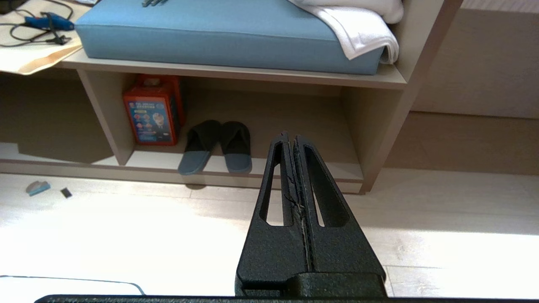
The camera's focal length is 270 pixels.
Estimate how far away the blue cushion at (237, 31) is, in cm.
60.5
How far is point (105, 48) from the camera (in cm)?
63.1
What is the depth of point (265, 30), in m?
0.62
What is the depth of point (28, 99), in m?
1.07
